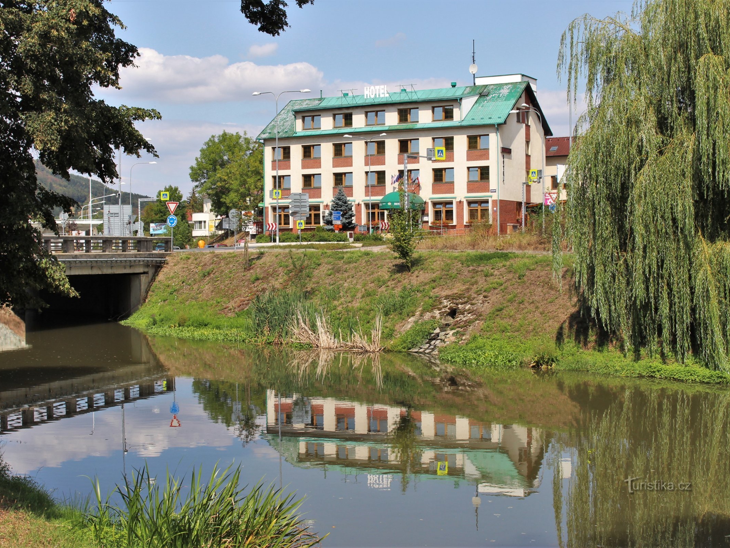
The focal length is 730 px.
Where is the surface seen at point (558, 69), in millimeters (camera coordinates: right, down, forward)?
(5978, -6346, 22774)

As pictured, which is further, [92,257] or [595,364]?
[92,257]

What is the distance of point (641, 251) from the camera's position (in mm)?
20117

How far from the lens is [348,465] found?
13.6m

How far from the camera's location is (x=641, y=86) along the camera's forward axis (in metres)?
20.7

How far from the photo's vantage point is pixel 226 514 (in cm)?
817

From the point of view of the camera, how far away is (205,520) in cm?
795

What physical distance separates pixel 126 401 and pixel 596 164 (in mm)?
14745

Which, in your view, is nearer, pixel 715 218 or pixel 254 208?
pixel 715 218

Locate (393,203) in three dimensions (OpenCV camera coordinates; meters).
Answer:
(2.00, -5.06, 52.46)

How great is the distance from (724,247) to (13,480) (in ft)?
56.9

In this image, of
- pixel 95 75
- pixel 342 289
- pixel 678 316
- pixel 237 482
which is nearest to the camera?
pixel 237 482

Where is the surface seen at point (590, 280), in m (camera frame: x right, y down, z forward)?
(6.69, 0.20, 21.84)

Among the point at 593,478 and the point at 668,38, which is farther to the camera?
the point at 668,38

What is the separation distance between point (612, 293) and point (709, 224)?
3.16 metres

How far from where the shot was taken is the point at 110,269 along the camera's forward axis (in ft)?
121

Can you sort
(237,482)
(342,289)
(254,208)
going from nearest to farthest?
(237,482) < (342,289) < (254,208)

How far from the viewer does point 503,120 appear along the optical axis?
53.4m

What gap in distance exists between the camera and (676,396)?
1898 centimetres

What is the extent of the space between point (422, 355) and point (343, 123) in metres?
36.9

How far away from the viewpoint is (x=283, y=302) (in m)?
30.7

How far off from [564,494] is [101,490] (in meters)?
7.38

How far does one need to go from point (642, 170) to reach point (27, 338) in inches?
1066
